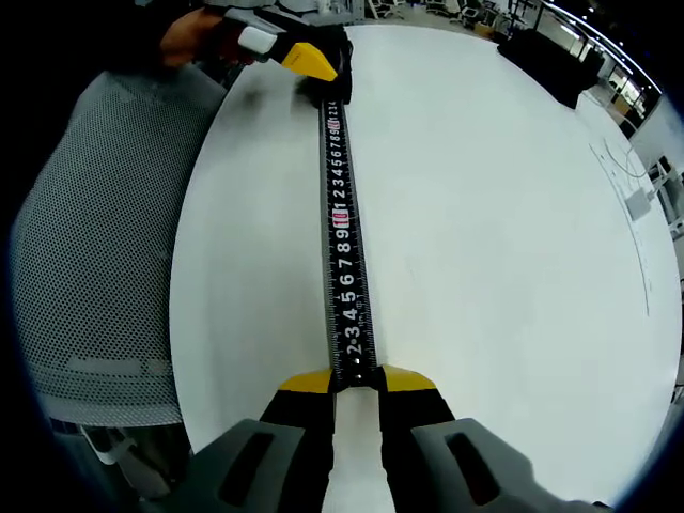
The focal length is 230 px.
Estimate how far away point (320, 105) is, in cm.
18.9
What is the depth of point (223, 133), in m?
0.202
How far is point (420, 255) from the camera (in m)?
0.142
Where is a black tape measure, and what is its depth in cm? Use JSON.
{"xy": [347, 307], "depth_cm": 12.6}
